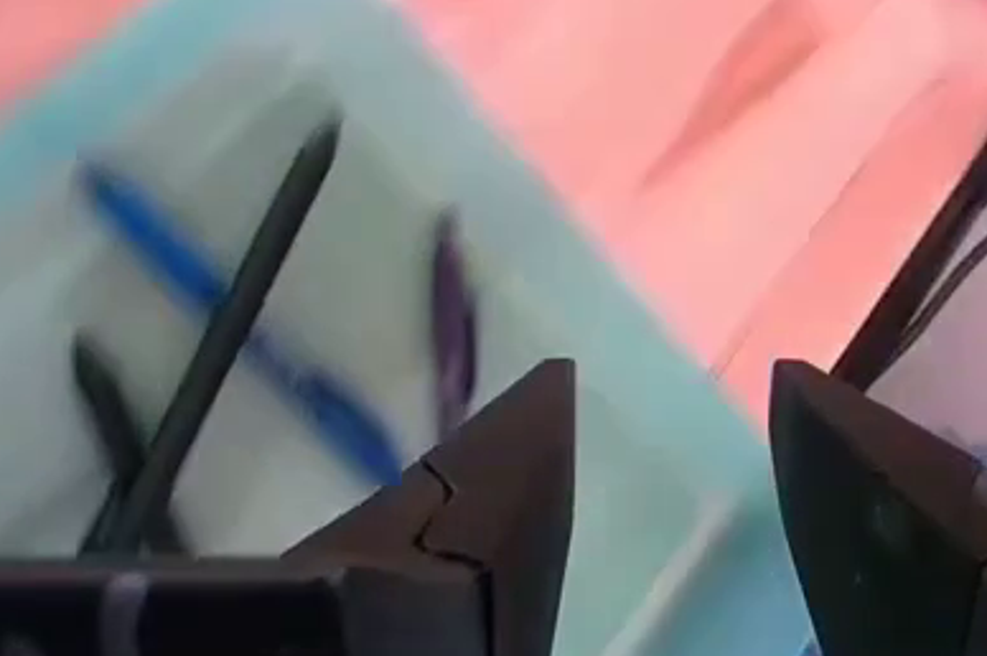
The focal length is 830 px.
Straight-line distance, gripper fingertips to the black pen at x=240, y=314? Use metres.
0.169 m in a straight line.

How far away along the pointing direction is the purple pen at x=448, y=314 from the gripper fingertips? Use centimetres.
Roughly 15.1 cm.

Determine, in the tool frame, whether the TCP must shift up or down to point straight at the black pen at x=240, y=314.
Move the gripper down.

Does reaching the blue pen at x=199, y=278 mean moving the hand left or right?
Left, I think.

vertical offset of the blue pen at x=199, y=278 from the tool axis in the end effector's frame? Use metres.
It's 0.028 m down in the gripper's frame.

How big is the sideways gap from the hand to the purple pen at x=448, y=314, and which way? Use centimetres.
It comes to 6.4 cm to the left.

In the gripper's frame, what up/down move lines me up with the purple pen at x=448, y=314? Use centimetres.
It's 5.4 cm down in the gripper's frame.

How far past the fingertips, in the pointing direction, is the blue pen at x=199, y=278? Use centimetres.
11.8 cm ahead.

